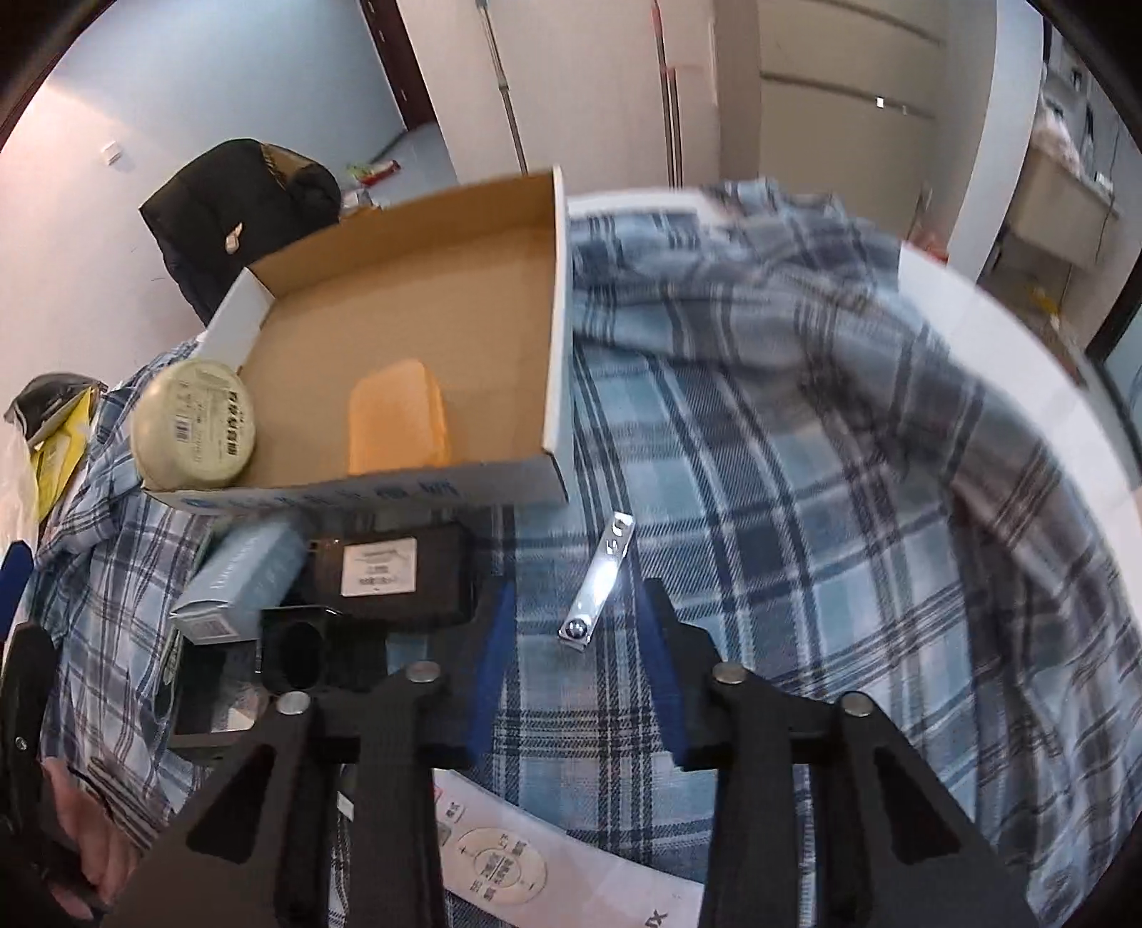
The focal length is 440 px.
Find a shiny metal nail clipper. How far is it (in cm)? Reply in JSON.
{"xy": [577, 629], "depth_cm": 13.9}
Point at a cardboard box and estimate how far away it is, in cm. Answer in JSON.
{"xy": [457, 278], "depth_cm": 23.1}
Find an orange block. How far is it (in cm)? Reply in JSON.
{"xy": [398, 427], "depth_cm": 16.7}
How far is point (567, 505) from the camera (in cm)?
16.4
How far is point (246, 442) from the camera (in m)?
0.194
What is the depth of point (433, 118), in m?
2.899
